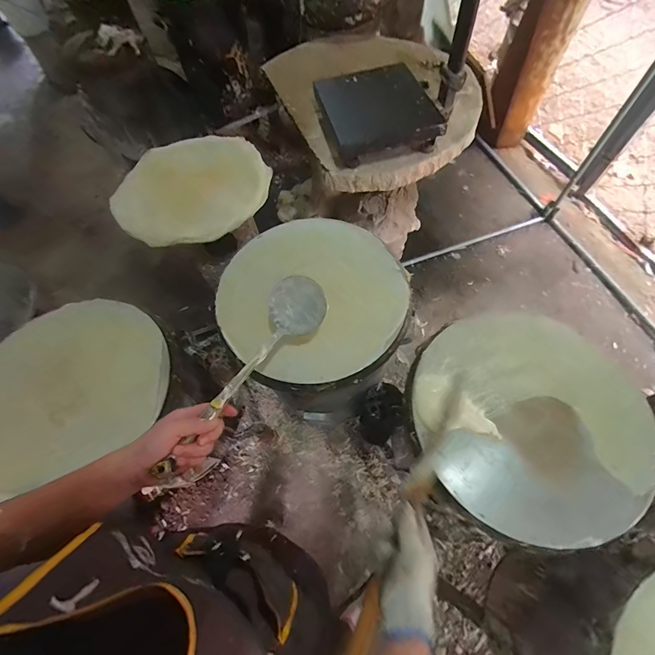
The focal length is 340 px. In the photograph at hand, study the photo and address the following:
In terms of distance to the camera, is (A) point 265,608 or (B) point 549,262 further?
(B) point 549,262

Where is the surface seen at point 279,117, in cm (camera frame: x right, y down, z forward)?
(-31.9, -139.0, 227.0)

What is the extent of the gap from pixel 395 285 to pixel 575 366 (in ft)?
1.145

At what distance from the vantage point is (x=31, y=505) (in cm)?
35.9

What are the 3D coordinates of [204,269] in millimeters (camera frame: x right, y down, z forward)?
(-383, -180, 1063)

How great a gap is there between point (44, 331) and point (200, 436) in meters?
0.606

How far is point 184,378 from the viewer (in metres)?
0.814

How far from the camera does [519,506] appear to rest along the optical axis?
533 mm

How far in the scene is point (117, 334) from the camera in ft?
2.689

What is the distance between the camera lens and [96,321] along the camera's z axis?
0.792 meters

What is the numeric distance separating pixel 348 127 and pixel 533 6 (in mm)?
1607

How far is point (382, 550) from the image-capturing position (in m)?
0.462

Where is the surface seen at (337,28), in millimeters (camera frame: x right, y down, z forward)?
(45, -1308, 1496)

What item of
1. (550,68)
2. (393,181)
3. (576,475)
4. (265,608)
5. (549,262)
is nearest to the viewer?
(265,608)

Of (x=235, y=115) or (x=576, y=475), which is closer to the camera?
(x=576, y=475)

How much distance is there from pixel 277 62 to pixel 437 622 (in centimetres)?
206.4

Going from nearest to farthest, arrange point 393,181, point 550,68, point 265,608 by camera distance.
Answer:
point 265,608
point 393,181
point 550,68

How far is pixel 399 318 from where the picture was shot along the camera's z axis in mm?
669

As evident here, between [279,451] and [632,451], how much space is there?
43.44 inches

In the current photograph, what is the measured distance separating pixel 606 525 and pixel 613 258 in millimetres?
1773

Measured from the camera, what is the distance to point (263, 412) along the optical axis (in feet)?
4.707

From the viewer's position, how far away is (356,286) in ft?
2.401
